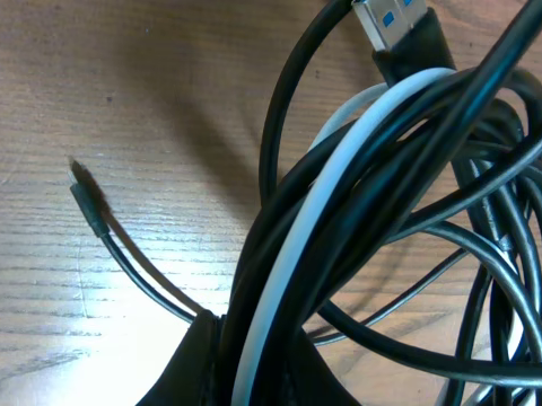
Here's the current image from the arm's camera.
pixel x=201, y=272 further from lens than pixel x=482, y=131
Answer yes or no.
Answer:
Yes
How much distance separates the camera from pixel x=289, y=23?
Answer:
About 18.3 centimetres
How far is pixel x=108, y=360 from me, looking through this camera?
Answer:
About 18.6 centimetres
How far is pixel x=229, y=111 from me, looking through this camera?
Answer:
About 18.2 centimetres
